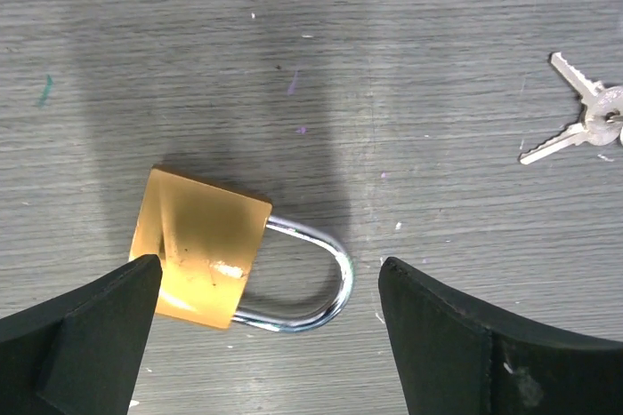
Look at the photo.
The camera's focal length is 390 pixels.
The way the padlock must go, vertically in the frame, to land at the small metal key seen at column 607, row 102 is up.
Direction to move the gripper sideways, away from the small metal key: left.
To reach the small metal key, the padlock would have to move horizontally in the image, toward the right.
